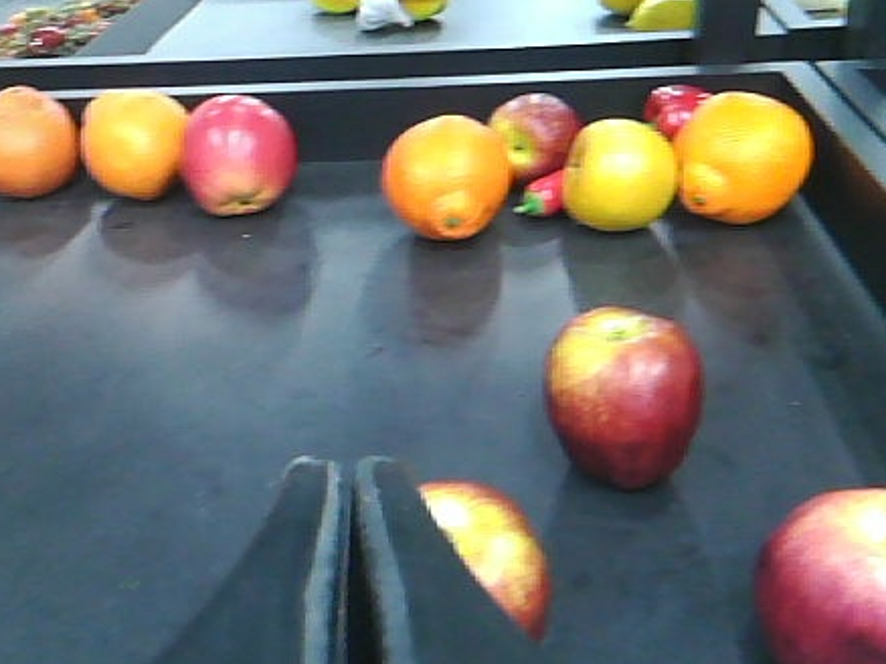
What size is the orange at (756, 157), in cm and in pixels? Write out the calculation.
Real span ≈ 9.1 cm
Edges: (680, 157), (812, 157)
Span in pixels = 812 - 680 = 132 px
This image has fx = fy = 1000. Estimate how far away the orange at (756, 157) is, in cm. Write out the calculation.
Depth = focal length × real span / span in pixels = 1000 × 9.1 / 132 = 68.9 cm
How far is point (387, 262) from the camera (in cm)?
75.0
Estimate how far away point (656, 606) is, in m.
0.44
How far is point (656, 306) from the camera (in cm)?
65.9
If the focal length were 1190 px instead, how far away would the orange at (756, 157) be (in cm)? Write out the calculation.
Depth = focal length × real span / span in pixels = 1190 × 9.1 / 132 = 82.0 cm
